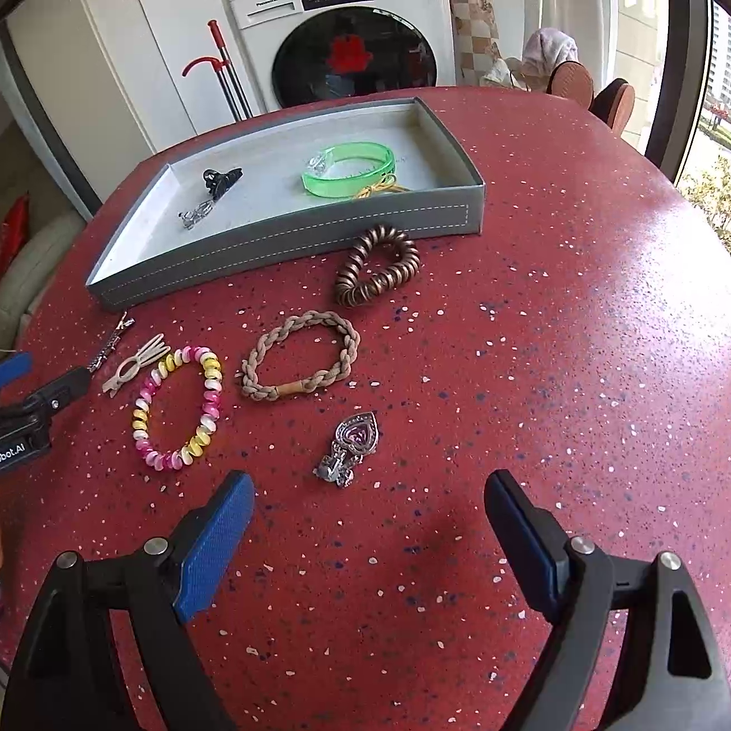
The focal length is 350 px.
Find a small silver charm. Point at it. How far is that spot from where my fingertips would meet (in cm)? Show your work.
Where the fingertips would meet: at (370, 479), depth ≈ 12.9 cm
Small silver charm: at (356, 437), depth ≈ 14.3 cm
Ahead = object depth - fingertip depth = 14.3 - 12.9 = 1.4 cm
Right of the fingertips ≈ -0.6 cm
Down from the fingertips ≈ -1.4 cm
Straight-line distance = √(ahead² + right² + down²) = √(1.4² + (-0.6)² + (-1.4)²) = 2.1 cm
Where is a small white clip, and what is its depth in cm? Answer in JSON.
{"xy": [153, 348], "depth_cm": 19.1}
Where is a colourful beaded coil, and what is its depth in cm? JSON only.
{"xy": [162, 460], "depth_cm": 14.7}
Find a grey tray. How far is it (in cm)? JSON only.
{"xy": [265, 221], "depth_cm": 17.6}
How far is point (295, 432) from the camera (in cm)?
15.3
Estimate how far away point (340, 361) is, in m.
0.16
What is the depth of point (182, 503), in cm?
14.4
